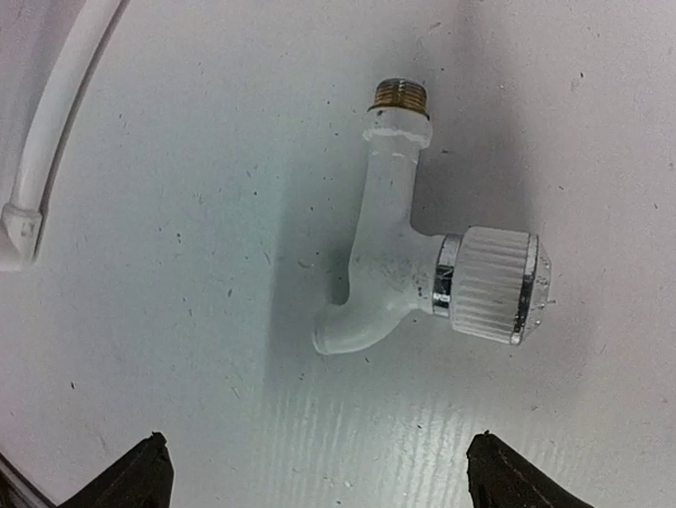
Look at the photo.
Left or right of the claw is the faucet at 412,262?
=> Hmm, right.
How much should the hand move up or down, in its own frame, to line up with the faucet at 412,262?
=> Move 2.9 centimetres up.
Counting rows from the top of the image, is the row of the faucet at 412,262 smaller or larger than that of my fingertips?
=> The row number is smaller for the faucet at 412,262.
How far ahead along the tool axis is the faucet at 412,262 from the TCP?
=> About 6.2 centimetres.
